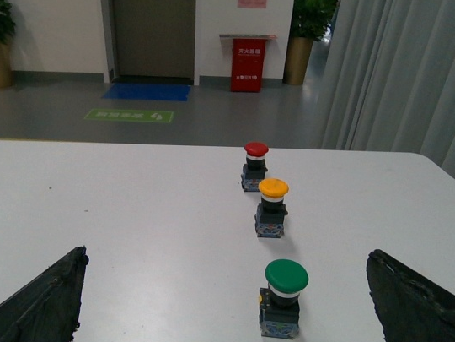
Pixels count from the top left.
The breadth of the green-capped button near [286, 275] is about 36 mm.
Taking depth into account, the red-capped button near [254, 149] and the green-capped button near [286, 275] are 268 mm apart.
The nearer to the camera, of the green-capped button near [286, 275] and the yellow button near [273, 187], is the green-capped button.
